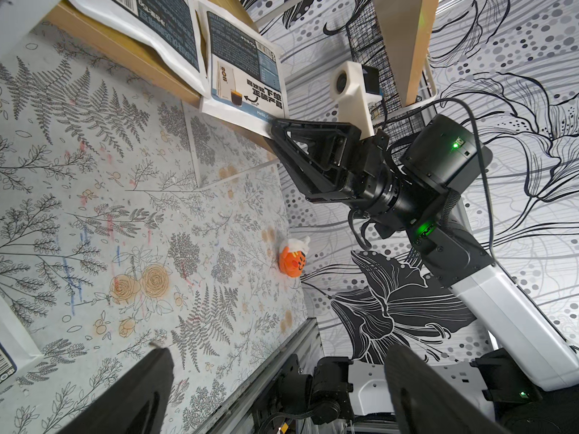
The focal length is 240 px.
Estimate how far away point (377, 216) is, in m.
0.283
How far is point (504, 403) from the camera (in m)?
0.330
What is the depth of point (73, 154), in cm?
25.2
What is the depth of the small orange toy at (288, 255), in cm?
62.2
